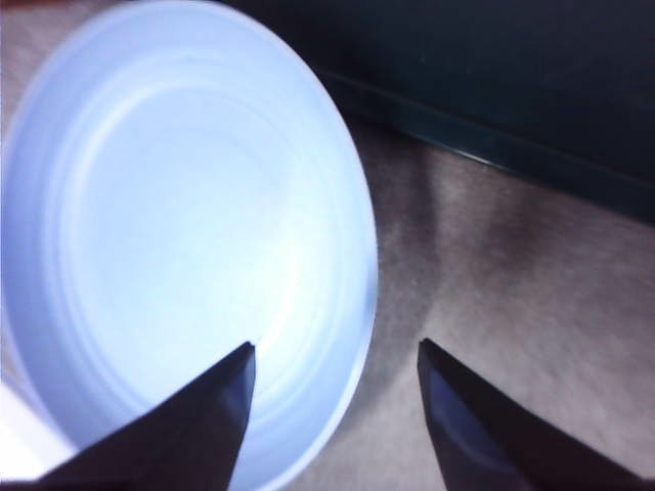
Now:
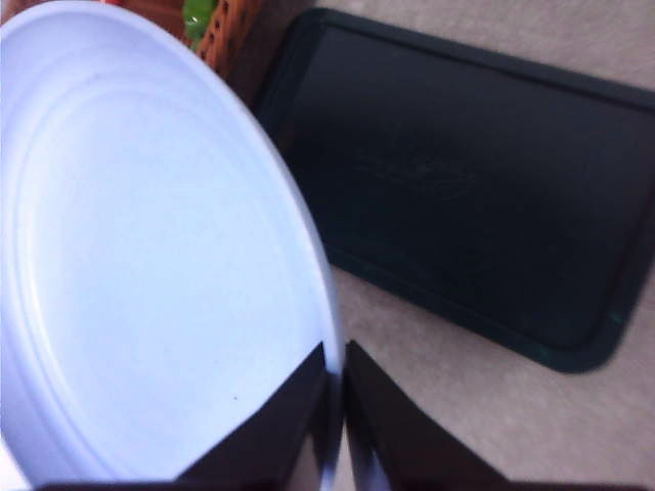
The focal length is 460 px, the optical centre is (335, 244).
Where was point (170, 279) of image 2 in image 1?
out of view
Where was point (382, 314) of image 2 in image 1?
[391, 174]
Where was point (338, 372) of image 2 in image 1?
on the gripper
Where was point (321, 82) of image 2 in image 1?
out of view
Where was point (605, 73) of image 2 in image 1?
out of view
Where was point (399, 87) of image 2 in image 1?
out of view
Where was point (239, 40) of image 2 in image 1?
out of view
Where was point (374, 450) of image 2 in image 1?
on the gripper
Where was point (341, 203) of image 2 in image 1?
out of view
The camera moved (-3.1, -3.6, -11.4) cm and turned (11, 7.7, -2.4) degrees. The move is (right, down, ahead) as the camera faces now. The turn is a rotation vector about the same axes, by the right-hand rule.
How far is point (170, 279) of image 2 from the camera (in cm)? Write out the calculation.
In image 1: out of view, so can't triangulate
Depth by eye: about 15.8 cm
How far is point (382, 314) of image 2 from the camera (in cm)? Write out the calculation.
In image 1: (391, 174)
Lens distortion: small
With the camera's turn undone = (391, 174) rotated by (-11, -7.7, 2.4) degrees = (329, 264)
Disparity in x = 329 - 382 = -53 px
Pixels from centre = 329 - 335 = -6 px
Depth = (focal length * move right - pixels from centre * move ahead) / disparity = (460 * (-3.1) - (-6) * (-11.4)) / (-53) = (-1426 - 68.4) / (-53) = -1494.4 / (-53) = 28.2 cm
